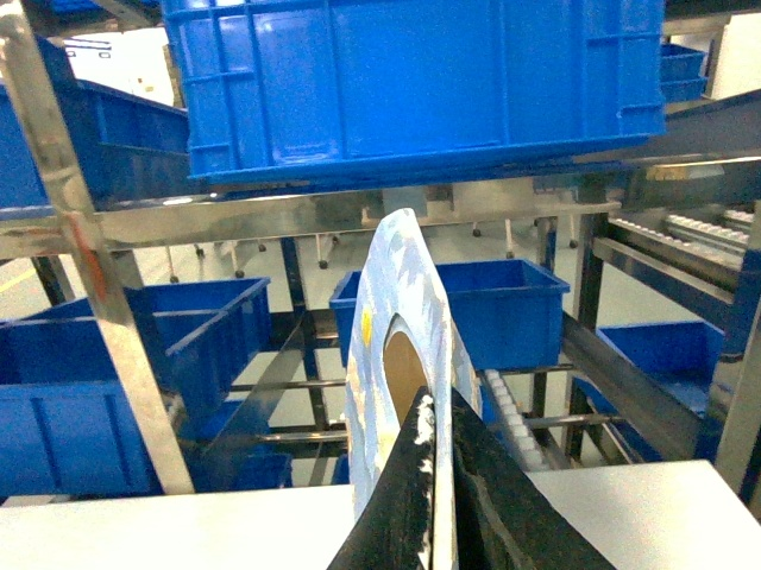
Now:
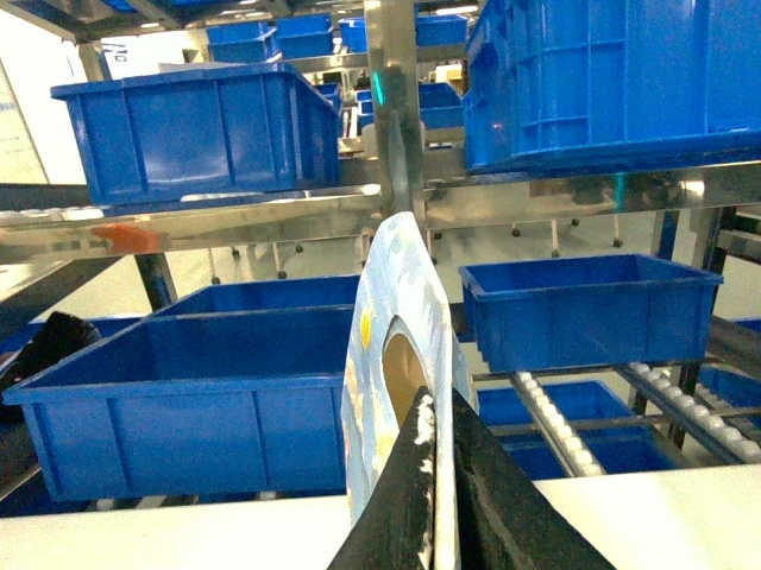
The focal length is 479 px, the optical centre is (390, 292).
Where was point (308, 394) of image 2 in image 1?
[81, 401]
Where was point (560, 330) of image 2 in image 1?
hidden
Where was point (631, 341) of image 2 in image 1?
[485, 348]
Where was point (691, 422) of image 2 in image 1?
[505, 430]
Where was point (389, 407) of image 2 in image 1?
moved
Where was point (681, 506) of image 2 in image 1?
hidden
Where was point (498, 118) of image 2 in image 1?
hidden
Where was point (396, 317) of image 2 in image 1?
moved
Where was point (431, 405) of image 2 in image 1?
on the gripper
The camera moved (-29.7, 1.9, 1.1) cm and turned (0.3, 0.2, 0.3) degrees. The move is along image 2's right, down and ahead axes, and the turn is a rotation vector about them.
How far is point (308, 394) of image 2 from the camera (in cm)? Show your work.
In image 1: (81, 401)
Lens distortion: small
With the camera's turn undone = (81, 401) rotated by (-0.3, -0.2, -0.3) degrees = (79, 406)
Shift in x = 79 - 308 = -229 px
Pixels from centre = 79 - 390 = -311 px
Depth = (focal length · move right - pixels from centre · move ahead) / shift = (479 · (-29.7) - (-311) · 1.1) / (-229) = (-14226.3 - (-342.1)) / (-229) = -13884.2 / (-229) = 60.6 cm
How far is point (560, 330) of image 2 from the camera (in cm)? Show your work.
In image 1: hidden, so can't triangulate
Depth ≈ 95.3 cm
